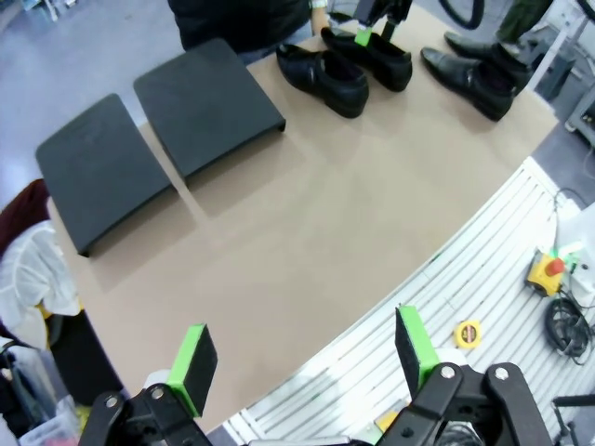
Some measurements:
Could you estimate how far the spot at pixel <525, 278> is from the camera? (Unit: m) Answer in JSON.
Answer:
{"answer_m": 0.693}
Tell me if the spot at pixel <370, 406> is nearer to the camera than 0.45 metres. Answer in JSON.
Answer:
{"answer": false}
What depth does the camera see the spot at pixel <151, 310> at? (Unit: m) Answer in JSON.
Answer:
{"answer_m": 0.533}
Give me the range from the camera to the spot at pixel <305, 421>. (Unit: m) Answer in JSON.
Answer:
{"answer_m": 0.592}
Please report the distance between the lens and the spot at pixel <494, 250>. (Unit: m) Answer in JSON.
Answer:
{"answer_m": 0.720}
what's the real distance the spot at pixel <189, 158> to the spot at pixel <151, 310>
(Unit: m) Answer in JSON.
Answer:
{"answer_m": 0.273}
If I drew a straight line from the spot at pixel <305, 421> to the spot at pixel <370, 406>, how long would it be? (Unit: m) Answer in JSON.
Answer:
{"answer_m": 0.132}
